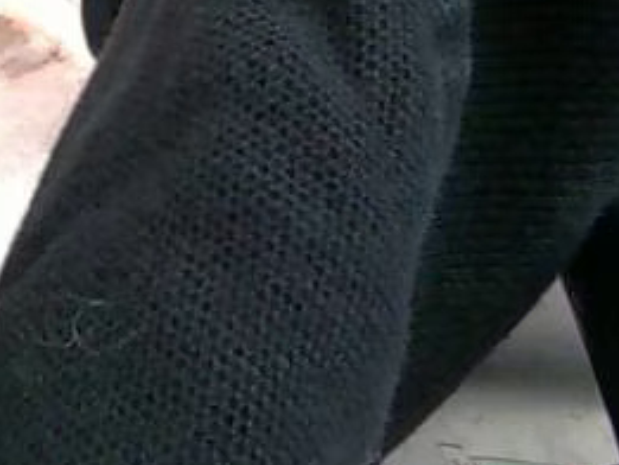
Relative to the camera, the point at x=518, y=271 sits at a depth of 3.7 inches.
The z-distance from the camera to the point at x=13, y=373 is 2.6 inches.
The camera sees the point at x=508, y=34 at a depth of 3.2 inches.
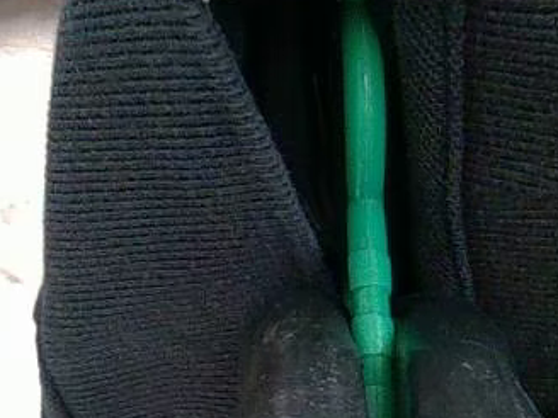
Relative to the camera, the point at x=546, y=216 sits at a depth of 3.4 inches.
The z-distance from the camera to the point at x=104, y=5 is 3.2 inches.
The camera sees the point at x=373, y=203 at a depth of 3.7 inches.
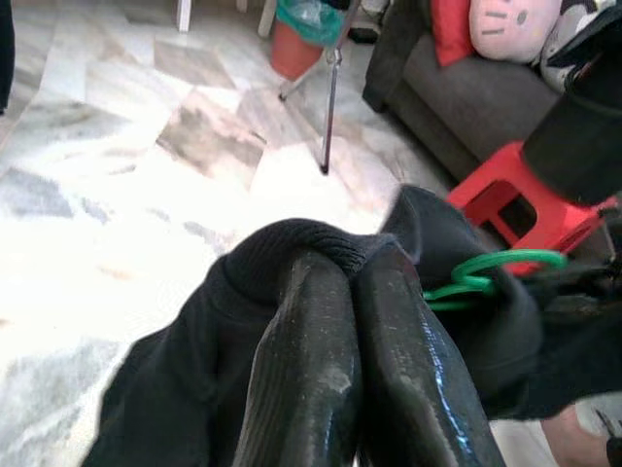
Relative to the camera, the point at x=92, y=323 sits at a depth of 29.7 inches.
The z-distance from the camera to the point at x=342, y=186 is 51.4 inches.
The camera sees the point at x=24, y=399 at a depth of 25.5 inches.
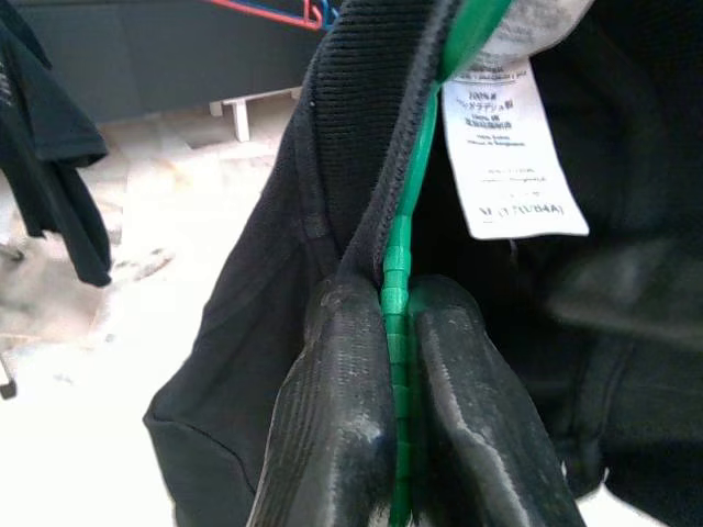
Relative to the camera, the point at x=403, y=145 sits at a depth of 3.2 inches.
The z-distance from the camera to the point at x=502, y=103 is 4.9 inches.
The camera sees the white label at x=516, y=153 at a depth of 4.9 inches.
